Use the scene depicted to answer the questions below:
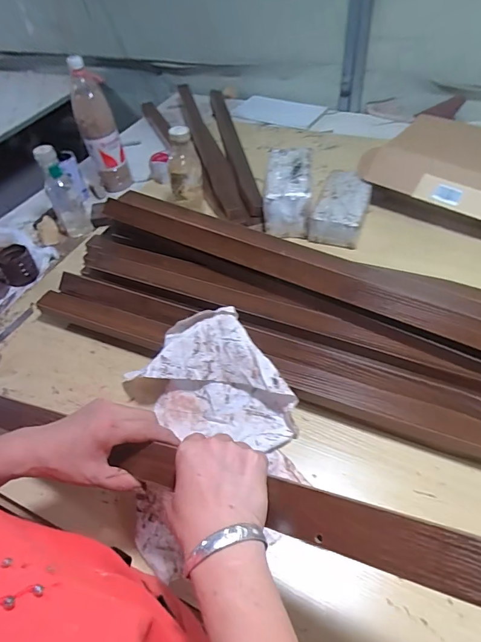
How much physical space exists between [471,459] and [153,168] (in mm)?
966

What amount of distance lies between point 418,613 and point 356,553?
0.226 m

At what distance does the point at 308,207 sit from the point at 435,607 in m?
0.674

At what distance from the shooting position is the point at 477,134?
2.886 ft

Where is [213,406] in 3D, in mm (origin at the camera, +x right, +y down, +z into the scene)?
(-40, 127, 584)

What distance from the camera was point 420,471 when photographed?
524mm

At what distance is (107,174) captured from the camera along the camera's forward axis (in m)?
1.033

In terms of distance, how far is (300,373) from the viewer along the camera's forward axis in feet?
1.920

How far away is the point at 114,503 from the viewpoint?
520 millimetres

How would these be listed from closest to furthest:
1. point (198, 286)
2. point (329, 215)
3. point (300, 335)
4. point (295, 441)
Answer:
point (295, 441), point (300, 335), point (198, 286), point (329, 215)

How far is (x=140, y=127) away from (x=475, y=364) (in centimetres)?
124.0

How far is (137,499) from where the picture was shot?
1.639 feet

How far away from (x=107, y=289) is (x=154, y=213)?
17.5cm

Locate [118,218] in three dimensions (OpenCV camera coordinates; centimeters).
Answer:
(-24.3, -20.4, 78.5)

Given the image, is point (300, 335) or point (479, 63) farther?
point (479, 63)

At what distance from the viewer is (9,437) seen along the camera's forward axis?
39.5 centimetres

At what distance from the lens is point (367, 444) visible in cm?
55.0

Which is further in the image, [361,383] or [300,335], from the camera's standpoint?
[300,335]

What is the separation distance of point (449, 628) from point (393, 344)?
0.338 m

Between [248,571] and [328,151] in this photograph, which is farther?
[328,151]

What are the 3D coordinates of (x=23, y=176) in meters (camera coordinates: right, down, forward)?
(-1.033, -0.690, 1.882)

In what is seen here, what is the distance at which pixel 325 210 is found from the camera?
2.692 ft

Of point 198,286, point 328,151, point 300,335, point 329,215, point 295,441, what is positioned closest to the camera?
point 295,441
